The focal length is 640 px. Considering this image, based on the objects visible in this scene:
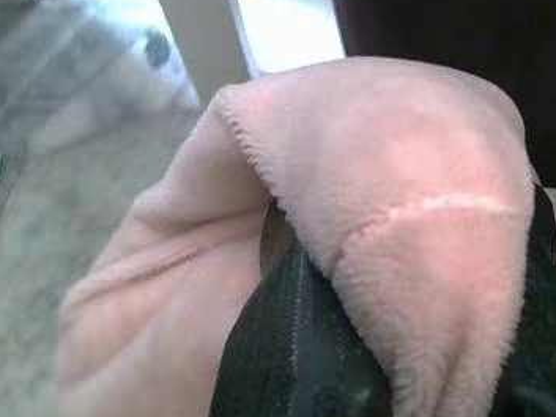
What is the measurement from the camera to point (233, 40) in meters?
0.490

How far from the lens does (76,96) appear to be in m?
0.727

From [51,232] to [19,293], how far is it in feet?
0.206

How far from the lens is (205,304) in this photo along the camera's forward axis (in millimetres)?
111

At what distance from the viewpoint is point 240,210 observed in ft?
0.370

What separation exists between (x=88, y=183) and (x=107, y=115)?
0.088 meters

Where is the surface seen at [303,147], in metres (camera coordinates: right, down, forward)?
(0.003, -0.007, 0.068)

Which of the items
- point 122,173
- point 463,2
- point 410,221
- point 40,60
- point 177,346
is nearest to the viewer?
point 410,221

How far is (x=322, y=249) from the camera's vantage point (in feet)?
0.200

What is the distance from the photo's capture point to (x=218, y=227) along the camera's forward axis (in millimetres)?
118

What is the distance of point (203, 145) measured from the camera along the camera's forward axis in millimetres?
102

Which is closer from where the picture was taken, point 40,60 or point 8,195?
point 8,195

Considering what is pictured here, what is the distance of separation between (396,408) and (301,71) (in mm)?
46

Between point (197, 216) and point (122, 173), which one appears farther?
point (122, 173)

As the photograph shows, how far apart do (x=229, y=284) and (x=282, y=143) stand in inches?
1.74

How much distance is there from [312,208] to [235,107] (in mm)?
27

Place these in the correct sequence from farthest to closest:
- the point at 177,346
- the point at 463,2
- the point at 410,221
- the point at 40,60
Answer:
the point at 40,60 > the point at 463,2 > the point at 177,346 > the point at 410,221

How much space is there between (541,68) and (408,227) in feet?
0.367

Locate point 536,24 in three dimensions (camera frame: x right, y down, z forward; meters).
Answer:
(0.058, -0.042, 0.135)

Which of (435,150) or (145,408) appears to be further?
(145,408)

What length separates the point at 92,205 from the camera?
0.644 meters

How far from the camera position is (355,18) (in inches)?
6.42

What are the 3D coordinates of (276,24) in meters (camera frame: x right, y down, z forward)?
(-0.002, -0.220, 0.742)
